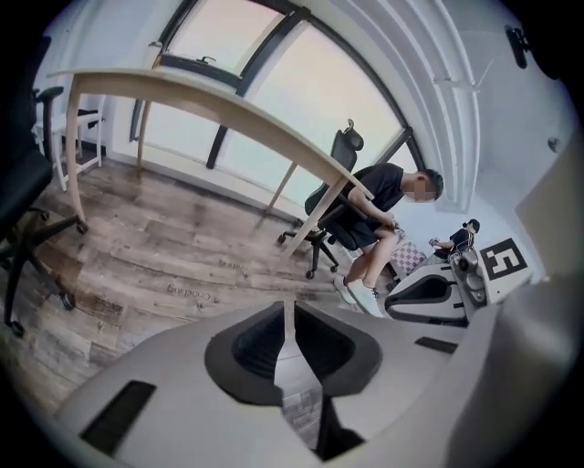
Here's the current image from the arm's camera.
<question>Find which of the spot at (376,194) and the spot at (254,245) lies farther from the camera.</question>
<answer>My answer is the spot at (254,245).</answer>
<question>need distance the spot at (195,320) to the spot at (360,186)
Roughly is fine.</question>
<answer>approx 89 cm</answer>
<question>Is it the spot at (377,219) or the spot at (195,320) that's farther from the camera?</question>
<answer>The more distant is the spot at (377,219).</answer>
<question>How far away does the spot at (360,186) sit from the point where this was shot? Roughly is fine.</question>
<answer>Estimated at 49 cm.</answer>
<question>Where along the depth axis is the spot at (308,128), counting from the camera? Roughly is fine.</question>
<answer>Looks like 113 cm.</answer>
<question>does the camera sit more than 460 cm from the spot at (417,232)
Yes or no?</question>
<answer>No.</answer>
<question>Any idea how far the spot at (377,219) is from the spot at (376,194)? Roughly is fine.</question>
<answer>I get 26 cm.</answer>
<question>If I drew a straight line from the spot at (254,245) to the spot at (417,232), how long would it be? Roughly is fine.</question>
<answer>Looks like 313 cm.</answer>
